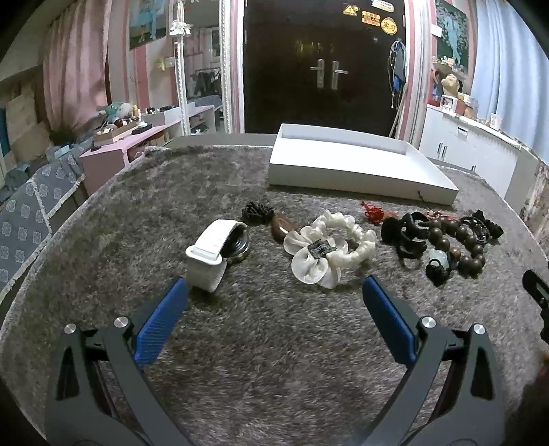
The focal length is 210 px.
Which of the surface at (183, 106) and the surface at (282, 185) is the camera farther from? surface at (183, 106)
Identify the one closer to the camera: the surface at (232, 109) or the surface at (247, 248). surface at (247, 248)
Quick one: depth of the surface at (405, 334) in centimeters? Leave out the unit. 6.1
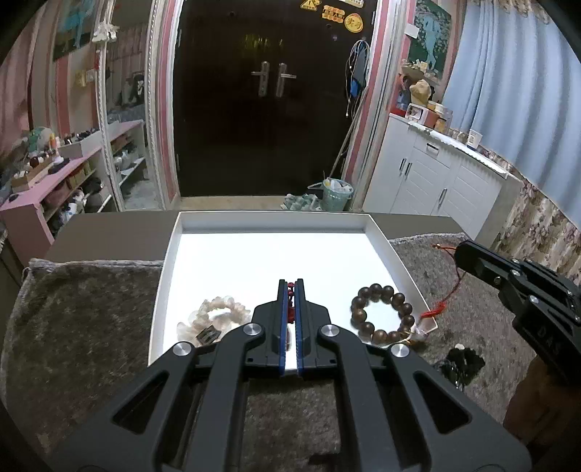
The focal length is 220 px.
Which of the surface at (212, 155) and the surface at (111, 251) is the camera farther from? surface at (212, 155)
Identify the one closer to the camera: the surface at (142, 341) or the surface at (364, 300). surface at (142, 341)
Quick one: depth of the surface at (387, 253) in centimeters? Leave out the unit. 34.4
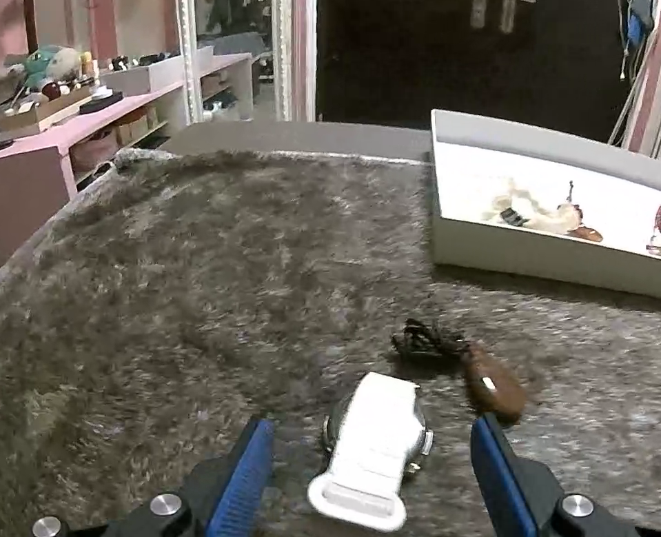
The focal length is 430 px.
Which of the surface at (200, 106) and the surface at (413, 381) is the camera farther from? surface at (200, 106)
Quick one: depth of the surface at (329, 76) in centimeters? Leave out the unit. 176.7
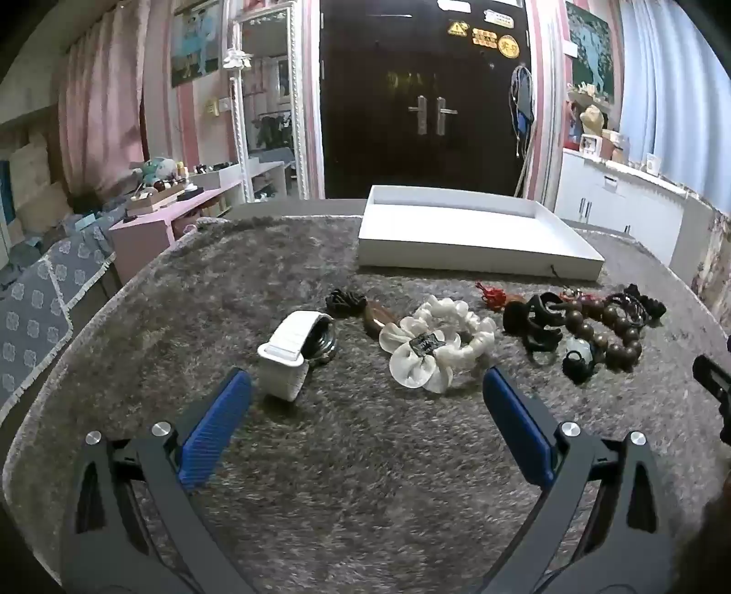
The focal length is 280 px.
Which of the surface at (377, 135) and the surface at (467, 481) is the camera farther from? surface at (377, 135)
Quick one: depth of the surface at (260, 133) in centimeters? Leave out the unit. 170.8
